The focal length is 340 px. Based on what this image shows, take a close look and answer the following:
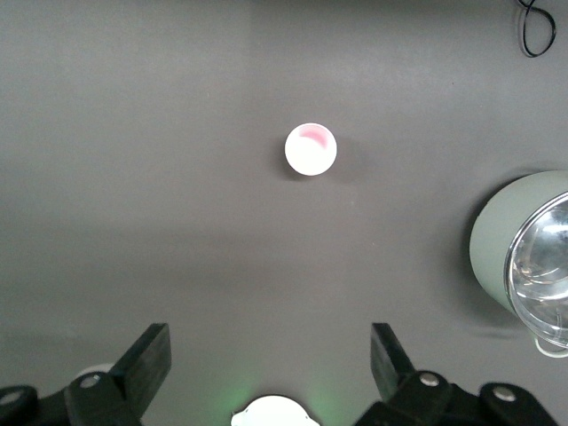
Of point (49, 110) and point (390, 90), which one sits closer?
point (390, 90)

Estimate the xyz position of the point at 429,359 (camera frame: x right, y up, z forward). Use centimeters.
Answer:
(27.7, -28.2, 66.1)

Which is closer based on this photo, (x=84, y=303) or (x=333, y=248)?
(x=333, y=248)

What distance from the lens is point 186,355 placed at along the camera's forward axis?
69.0cm

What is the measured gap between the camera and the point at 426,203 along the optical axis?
59.6 cm

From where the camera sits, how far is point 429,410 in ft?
0.297

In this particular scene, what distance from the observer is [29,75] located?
0.587 m

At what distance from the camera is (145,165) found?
24.03 inches

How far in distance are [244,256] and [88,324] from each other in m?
0.358

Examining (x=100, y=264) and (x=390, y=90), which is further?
(x=100, y=264)

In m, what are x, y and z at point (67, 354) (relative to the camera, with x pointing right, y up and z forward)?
(-0.456, -0.292, 0.707)

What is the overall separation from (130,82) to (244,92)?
19.6cm

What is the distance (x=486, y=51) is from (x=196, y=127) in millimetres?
487

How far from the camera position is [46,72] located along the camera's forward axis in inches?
23.00

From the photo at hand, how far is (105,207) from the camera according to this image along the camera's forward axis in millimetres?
632

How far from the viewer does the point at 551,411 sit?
670 mm

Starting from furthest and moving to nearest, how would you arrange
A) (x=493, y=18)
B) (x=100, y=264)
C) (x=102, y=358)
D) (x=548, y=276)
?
(x=102, y=358)
(x=100, y=264)
(x=548, y=276)
(x=493, y=18)

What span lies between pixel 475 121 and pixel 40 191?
78.0cm

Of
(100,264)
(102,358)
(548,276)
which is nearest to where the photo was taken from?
(548,276)

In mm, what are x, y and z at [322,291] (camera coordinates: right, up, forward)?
(68, -144, 643)

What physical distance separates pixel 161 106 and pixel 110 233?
256 millimetres

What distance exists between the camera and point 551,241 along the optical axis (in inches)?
21.60

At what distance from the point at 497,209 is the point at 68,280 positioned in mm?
785
